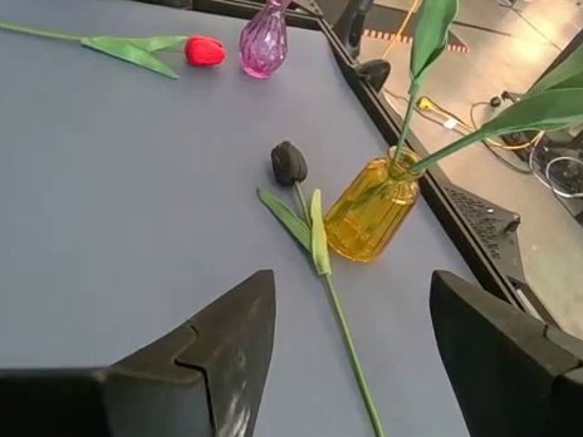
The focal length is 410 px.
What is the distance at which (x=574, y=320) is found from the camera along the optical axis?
5.814 ft

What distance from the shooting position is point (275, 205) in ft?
1.313

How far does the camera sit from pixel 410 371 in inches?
13.27

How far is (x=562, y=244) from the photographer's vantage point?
2157 millimetres

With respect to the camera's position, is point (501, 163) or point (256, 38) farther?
point (501, 163)

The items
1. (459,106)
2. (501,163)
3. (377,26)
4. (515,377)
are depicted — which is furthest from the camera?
(377,26)

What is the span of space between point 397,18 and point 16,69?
360.3 centimetres

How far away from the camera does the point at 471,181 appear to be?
2.259 metres

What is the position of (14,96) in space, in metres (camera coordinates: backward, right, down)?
(-0.388, -0.254, -0.113)

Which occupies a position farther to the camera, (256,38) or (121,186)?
(256,38)

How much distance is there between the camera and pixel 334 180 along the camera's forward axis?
45.9 cm

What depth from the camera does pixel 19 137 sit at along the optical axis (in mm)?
360

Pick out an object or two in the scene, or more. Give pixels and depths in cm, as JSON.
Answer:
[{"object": "black tulip", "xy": [288, 162], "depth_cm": 41.2}, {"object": "yellow vase", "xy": [368, 211], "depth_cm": 36.4}]

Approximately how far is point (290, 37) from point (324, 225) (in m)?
0.383

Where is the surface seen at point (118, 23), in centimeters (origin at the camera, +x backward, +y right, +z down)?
(-51.4, -21.3, -24.2)

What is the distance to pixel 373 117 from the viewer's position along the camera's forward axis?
569 mm

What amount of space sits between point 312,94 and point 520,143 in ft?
8.800

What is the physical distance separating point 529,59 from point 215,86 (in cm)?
437.9
